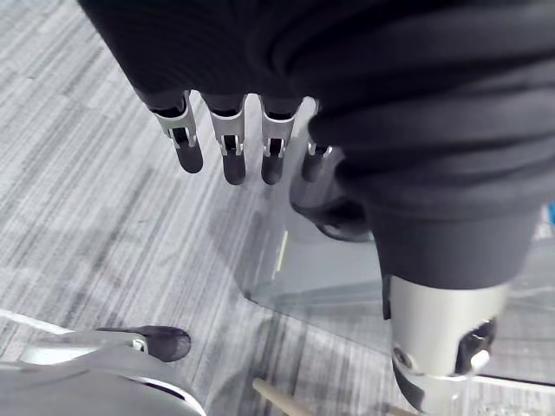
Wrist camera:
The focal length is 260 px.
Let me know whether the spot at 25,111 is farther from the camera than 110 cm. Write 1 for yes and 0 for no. 0
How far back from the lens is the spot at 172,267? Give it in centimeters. About 55.9 cm
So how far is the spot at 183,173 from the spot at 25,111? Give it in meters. About 0.326 m
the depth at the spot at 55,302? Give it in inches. About 18.2 in
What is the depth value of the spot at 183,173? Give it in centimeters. About 63.3 cm
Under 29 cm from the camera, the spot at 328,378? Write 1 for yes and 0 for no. 0
